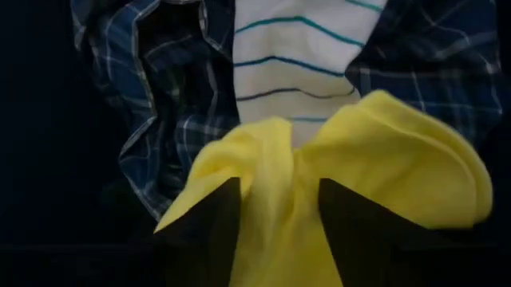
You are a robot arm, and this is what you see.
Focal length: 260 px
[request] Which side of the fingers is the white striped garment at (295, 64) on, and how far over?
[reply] It comes to 1.1 centimetres right.
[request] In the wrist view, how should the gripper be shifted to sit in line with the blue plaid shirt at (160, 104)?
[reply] 8.2 centimetres left and 2.0 centimetres up in the tool frame.
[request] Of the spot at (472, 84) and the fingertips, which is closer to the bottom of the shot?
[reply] The fingertips are closer to the bottom edge than the spot at (472, 84).
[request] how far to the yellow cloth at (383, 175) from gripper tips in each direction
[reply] To get to the yellow cloth at (383, 175): 4.3 centimetres right, 0.6 centimetres up and 0.2 centimetres forward.
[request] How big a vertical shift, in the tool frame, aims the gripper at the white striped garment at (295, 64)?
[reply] Jog 4.9 centimetres up.
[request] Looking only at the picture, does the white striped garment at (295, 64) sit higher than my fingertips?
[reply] Yes.
